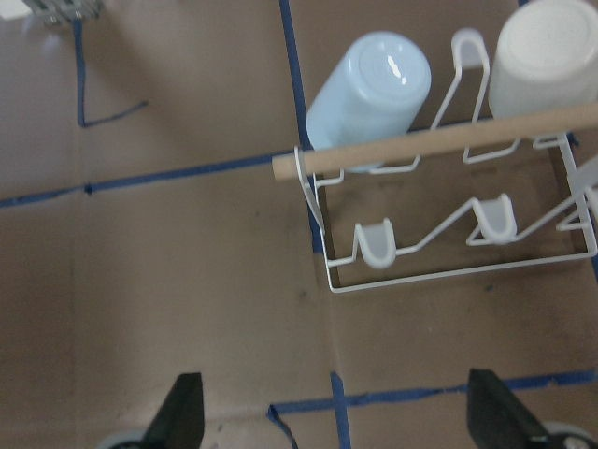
the point at (410, 427) distance from lens: 371 mm
closest to lens, the point at (115, 146) or the point at (518, 24): the point at (518, 24)
camera depth of the point at (427, 76): 273 mm
